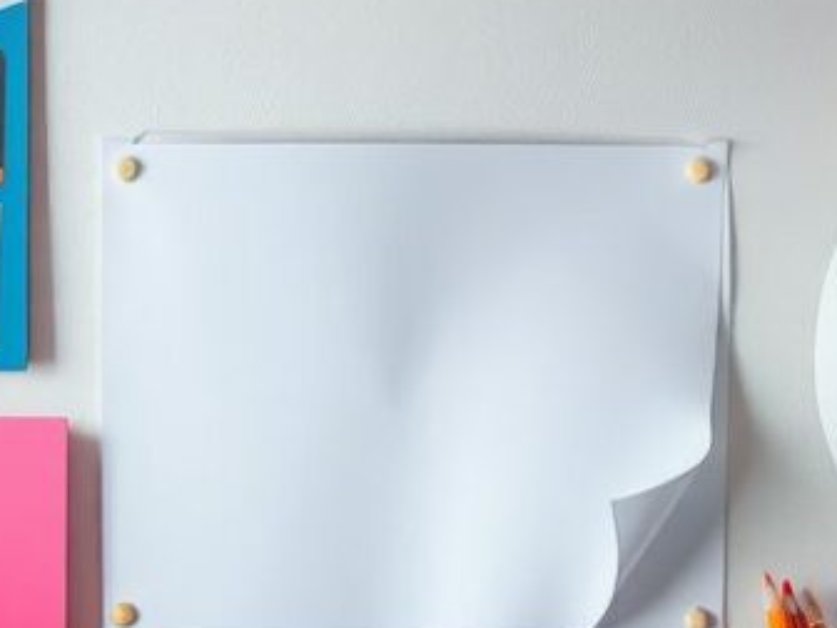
### How much distance separates the camera from the white paper note located at x=399, y=382?
About 7.0 ft.

